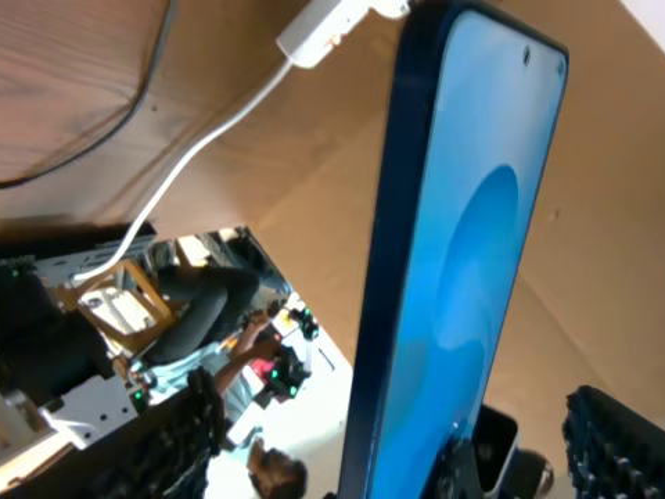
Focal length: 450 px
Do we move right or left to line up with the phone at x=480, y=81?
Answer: right
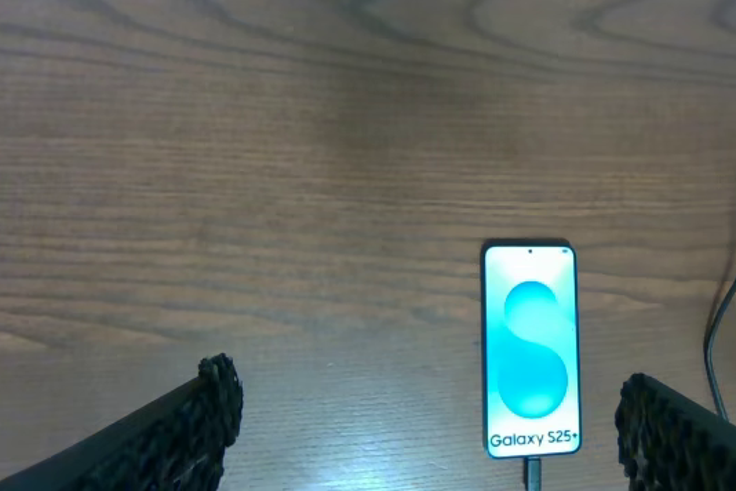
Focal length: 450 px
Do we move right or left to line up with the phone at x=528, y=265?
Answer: right
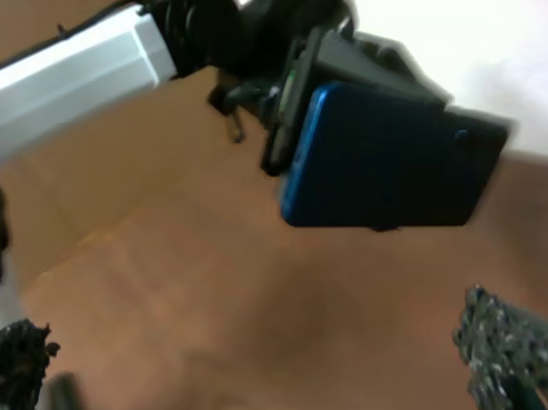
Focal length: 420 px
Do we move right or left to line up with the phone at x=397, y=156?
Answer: right
